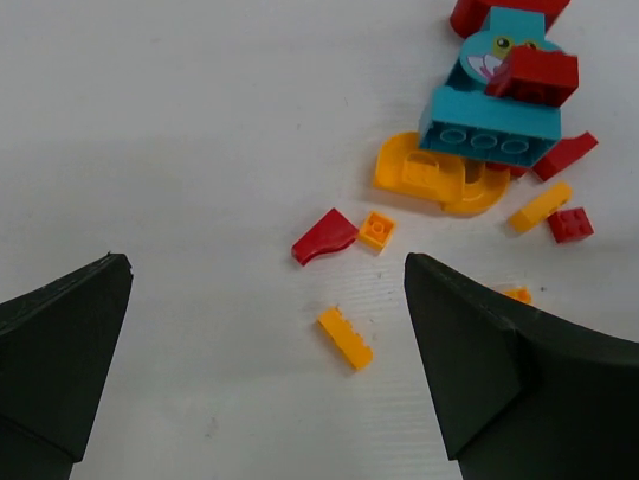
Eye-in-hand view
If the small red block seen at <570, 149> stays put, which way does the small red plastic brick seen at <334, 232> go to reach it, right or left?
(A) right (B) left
A
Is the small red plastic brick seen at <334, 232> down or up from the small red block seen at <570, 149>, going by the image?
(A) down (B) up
A
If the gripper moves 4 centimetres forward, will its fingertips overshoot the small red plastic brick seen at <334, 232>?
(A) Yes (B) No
B
